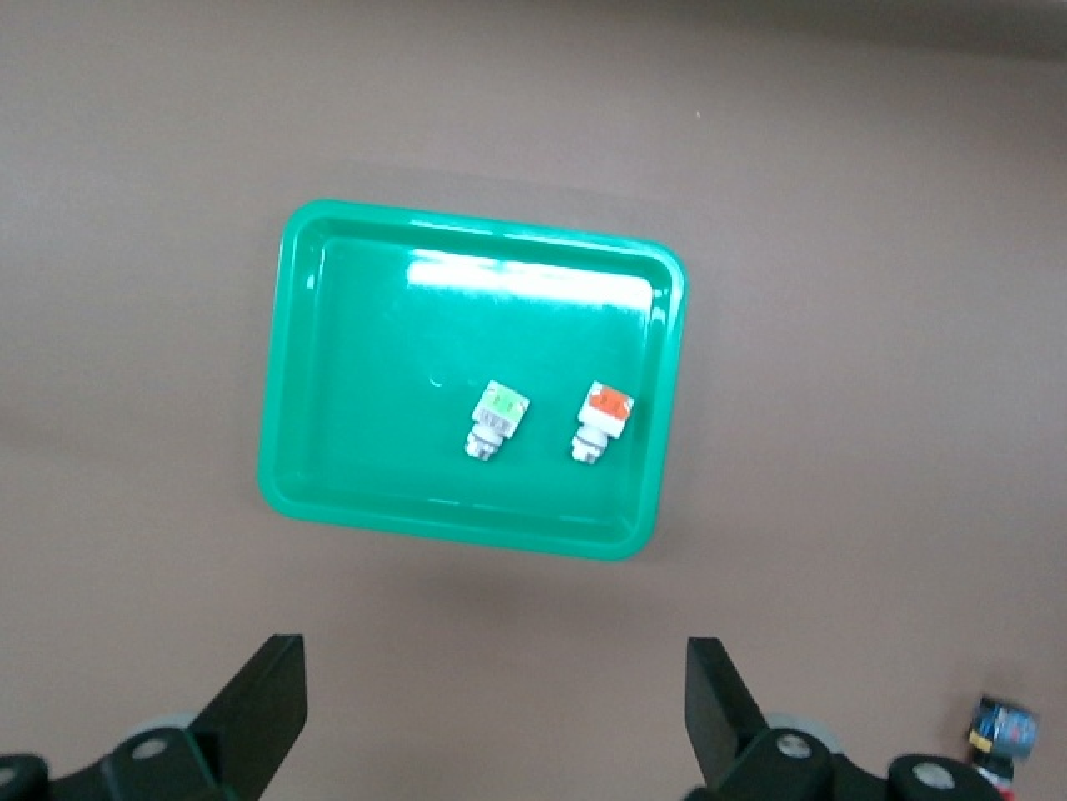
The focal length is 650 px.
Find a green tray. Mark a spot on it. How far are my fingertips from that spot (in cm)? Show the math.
Where the fingertips would meet: pixel (498, 652), depth ~ 16.4 cm
Green tray: pixel (367, 369), depth ~ 55.6 cm
Forward = object depth - fingertip depth = 55.6 - 16.4 = 39.2 cm
Right of the fingertips ~ -13.7 cm
Down from the fingertips ~ -9.5 cm
Total distance = sqrt(forward**2 + right**2 + down**2) = sqrt(39.2**2 + (-13.7)**2 + (-9.5)**2) = 42.6 cm
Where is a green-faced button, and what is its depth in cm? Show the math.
Pixel: (495, 418)
Edge pixels: (477, 456), (510, 389)
Span in pixels = sqrt((510 - 477)**2 + (456 - 389)**2) = 75 px
Physical span ~ 6.2 cm
Depth = focal length * physical span / span in pixels = 650 * 6.2 / 75 = 53.7 cm
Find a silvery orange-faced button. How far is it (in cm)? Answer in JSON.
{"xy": [601, 418], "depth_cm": 52.6}
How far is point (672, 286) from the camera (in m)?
0.521
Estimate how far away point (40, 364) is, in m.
0.561
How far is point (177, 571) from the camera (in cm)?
57.0
